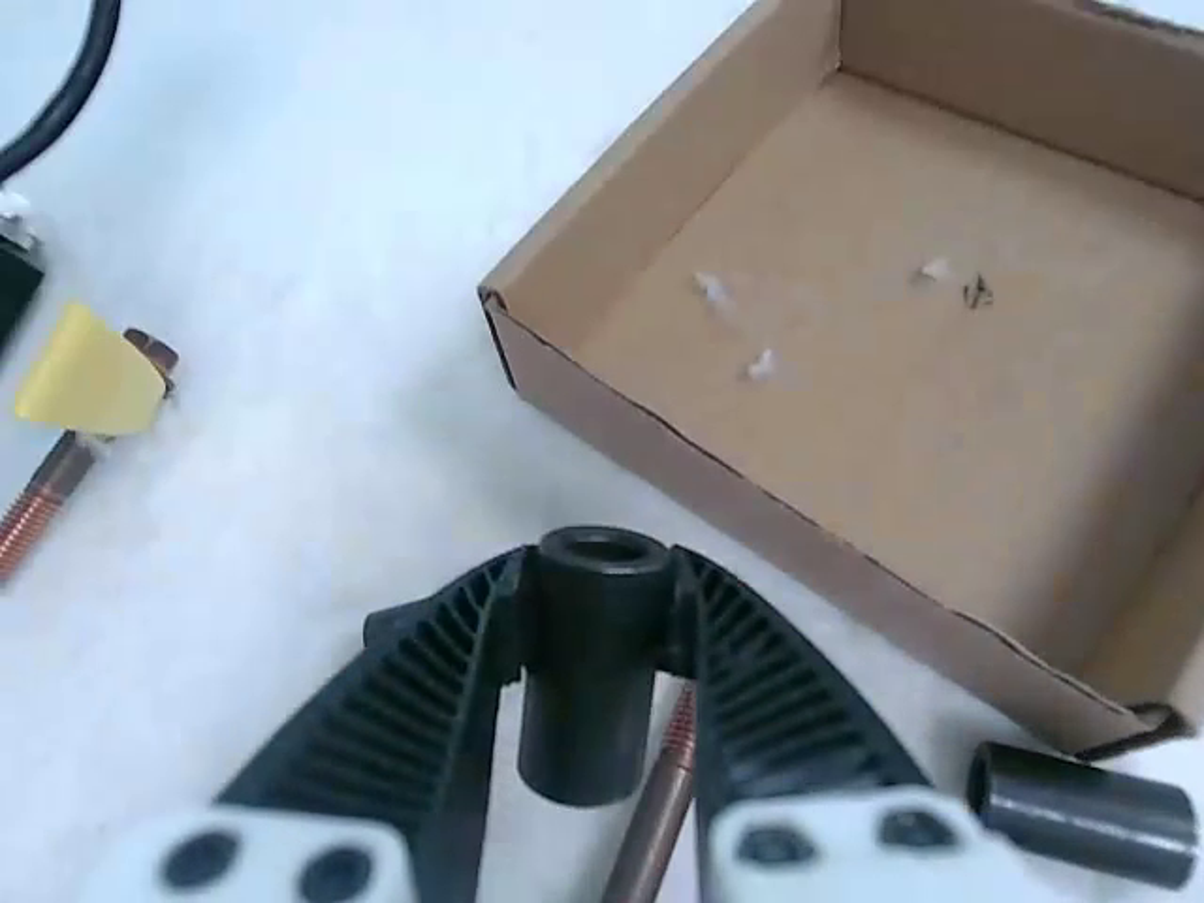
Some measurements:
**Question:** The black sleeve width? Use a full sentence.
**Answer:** To grasp the black sleeve, the gripper must open about 1.8 centimetres.

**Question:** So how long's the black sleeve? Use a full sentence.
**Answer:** The object referred to as the black sleeve is roughly 4.0 centimetres long.

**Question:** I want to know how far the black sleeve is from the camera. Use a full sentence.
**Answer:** The estimated depth of the black sleeve from the camera is 11.8 centimetres.

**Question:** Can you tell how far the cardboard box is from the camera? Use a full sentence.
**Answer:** From the lens, the cardboard box is about 16.4 centimetres away.

